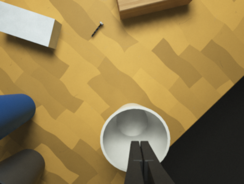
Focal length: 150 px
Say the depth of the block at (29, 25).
About 21.7 centimetres

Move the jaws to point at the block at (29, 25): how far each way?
Left 14.7 centimetres / up 11.9 centimetres

